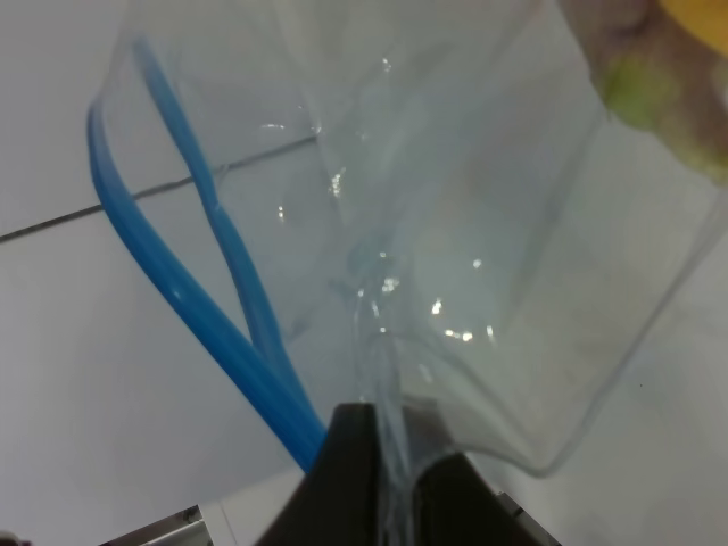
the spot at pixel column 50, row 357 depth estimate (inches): 16.6
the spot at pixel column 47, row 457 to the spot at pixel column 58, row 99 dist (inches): 8.4
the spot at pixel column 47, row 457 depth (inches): 16.5
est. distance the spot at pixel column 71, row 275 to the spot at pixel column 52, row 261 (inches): 0.5
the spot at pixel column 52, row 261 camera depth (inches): 16.6
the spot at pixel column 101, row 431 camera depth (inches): 16.7
